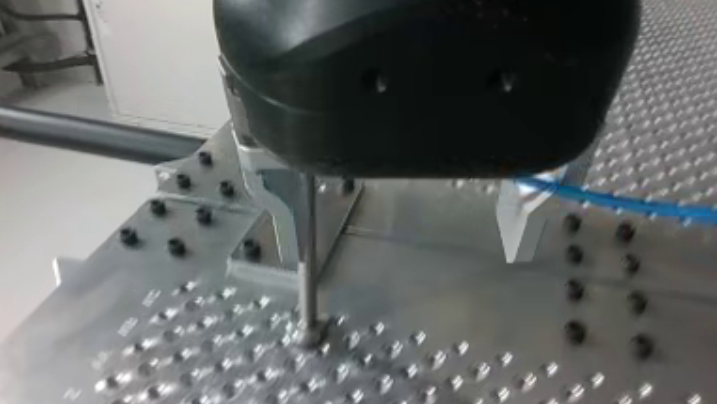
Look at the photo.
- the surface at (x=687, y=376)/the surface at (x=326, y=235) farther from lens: the surface at (x=326, y=235)
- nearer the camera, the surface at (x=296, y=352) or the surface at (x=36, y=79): the surface at (x=296, y=352)
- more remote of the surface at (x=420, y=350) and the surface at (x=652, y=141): the surface at (x=652, y=141)
